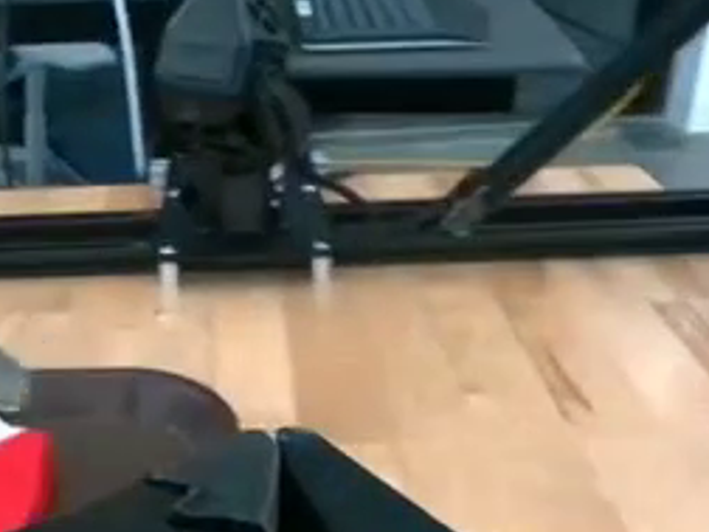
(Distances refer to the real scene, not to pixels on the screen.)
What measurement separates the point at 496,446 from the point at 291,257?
0.740ft

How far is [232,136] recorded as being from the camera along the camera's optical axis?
2.056 feet

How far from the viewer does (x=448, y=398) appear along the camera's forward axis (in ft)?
1.73

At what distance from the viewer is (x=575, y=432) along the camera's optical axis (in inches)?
19.87

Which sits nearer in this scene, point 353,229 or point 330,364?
point 330,364

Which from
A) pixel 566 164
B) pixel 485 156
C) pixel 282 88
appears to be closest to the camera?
pixel 282 88

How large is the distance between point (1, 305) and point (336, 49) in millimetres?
471

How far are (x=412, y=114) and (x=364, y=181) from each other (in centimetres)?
19.3

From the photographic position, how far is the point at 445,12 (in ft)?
3.49

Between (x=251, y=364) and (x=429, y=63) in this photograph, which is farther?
(x=429, y=63)

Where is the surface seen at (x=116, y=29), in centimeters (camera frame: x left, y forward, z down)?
(24.7, 92.8, -24.5)

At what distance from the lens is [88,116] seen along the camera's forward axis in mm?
2098

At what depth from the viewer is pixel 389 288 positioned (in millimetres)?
645

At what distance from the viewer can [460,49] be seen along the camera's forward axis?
0.96m

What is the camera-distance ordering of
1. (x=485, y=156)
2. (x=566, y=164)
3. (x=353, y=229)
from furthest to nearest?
(x=485, y=156)
(x=566, y=164)
(x=353, y=229)

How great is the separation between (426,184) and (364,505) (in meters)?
0.70

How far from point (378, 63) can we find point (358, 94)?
35 mm

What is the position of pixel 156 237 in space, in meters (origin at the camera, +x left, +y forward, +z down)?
(0.147, 0.659, -0.021)

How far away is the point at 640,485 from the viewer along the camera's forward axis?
18.45 inches

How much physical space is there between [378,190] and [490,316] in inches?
7.72

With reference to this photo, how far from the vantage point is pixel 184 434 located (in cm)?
47.2

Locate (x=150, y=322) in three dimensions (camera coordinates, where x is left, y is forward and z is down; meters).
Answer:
(0.136, 0.590, 0.037)

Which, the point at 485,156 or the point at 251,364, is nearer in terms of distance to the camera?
the point at 251,364
